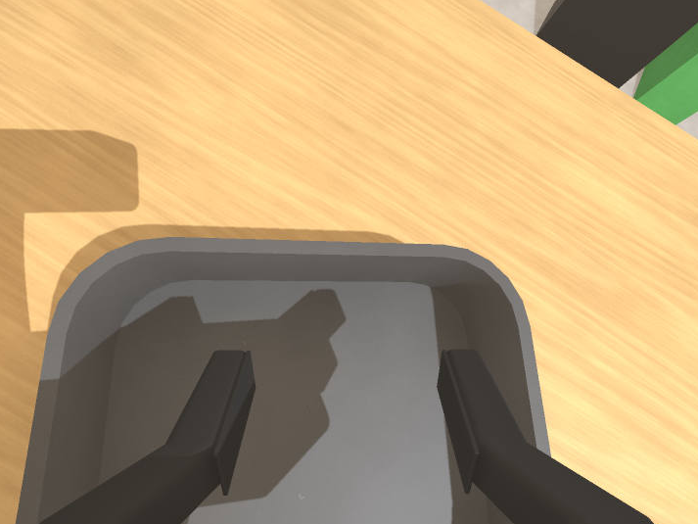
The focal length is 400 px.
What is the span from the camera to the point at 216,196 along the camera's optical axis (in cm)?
17.9

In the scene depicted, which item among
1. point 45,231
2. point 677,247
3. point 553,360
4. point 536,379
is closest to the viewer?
point 536,379

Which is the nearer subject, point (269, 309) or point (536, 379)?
point (536, 379)

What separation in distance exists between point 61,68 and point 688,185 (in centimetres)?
33.9

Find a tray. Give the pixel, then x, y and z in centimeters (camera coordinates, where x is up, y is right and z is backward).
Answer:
(314, 373), at (-4.6, -1.4, -16.3)

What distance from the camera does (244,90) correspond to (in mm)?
197

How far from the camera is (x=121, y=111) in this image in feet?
0.596

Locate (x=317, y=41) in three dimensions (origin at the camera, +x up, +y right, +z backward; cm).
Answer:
(11.8, -1.7, -21.4)

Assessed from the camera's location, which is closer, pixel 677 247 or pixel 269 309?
pixel 269 309

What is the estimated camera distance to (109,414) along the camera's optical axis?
0.145 m

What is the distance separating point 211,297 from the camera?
16.4cm

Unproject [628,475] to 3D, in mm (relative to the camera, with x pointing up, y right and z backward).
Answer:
(-96, 125, -179)

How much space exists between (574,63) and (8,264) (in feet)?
1.022

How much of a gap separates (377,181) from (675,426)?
7.28 inches

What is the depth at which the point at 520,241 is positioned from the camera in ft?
0.666

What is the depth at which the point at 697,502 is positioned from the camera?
0.182 m

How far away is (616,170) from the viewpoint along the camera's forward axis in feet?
0.750

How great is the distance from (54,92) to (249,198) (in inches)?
3.84
